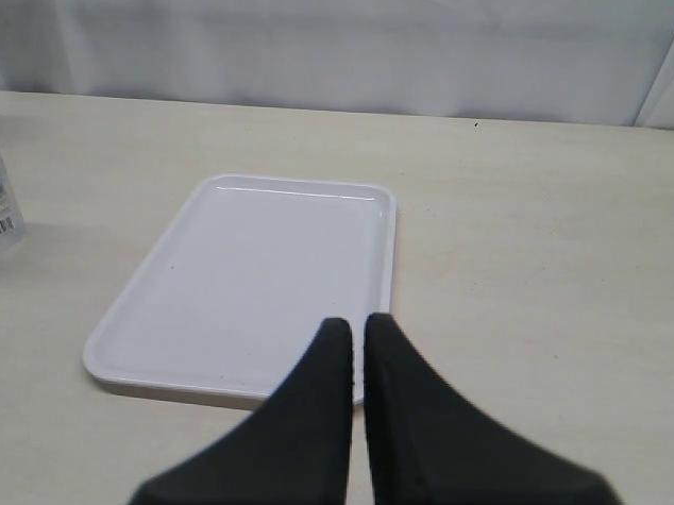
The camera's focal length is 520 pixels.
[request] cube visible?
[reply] no
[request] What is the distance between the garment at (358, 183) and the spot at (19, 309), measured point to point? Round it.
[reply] not in view
[request] Distance of the spot at (367, 282) relative to the spot at (385, 333)? Round it.
[reply] around 32 centimeters
[request] Where in the image do you see the tray, and how far from the camera (in centimetres)?
[reply] (254, 274), 43 centimeters
